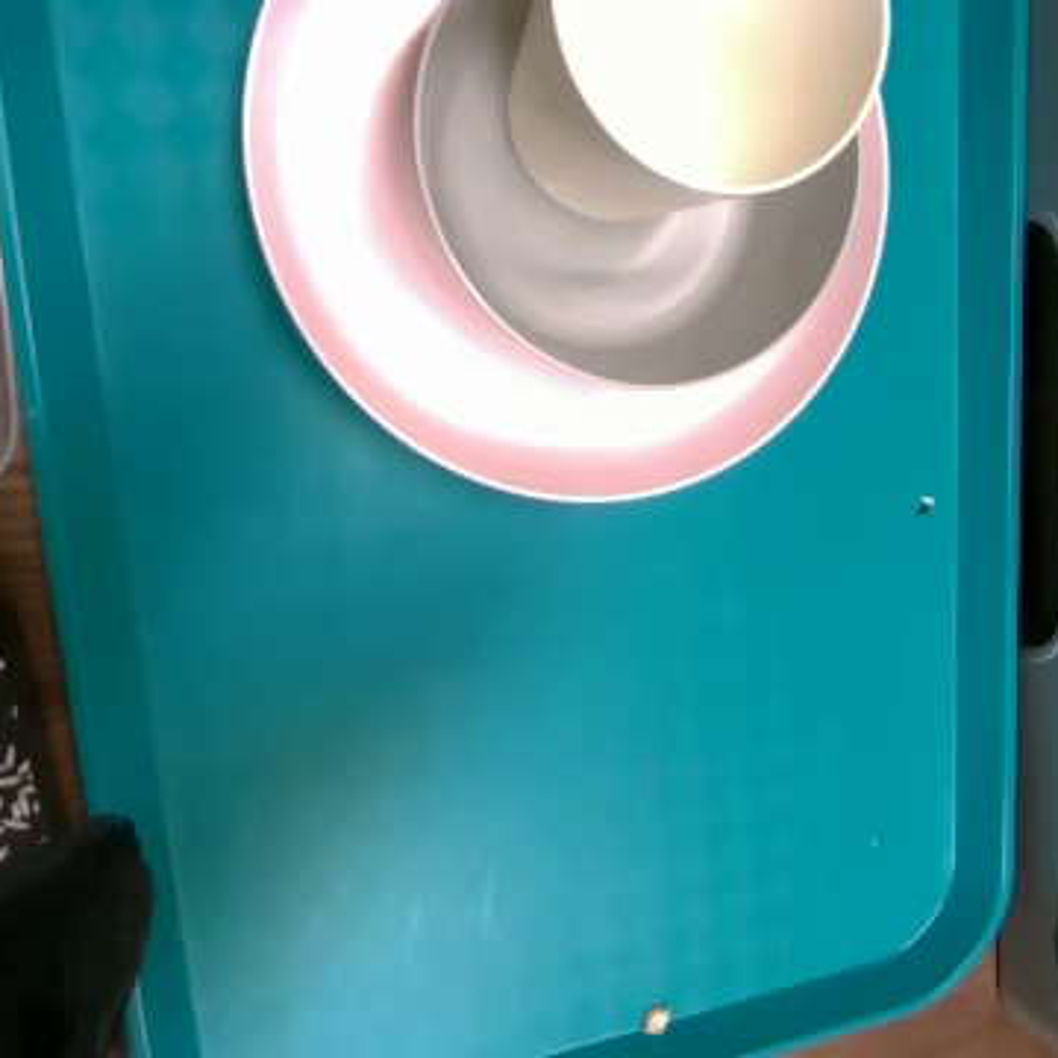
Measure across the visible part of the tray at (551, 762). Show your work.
True size ≈ 30.1 cm
Edges: (45, 529), (1015, 529)
Apparent size = 1015 - 45 = 970 px
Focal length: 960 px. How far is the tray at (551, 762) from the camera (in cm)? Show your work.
Distance from the camera = focal length · true size / apparent size = 960 · 30.1 / 970 = 29.8 cm
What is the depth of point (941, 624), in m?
0.348
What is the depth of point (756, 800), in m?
0.333
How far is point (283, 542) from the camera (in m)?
0.271
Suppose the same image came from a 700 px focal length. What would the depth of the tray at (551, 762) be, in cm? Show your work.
Distance from the camera = focal length · true size / apparent size = 700 · 30.1 / 970 = 21.7 cm
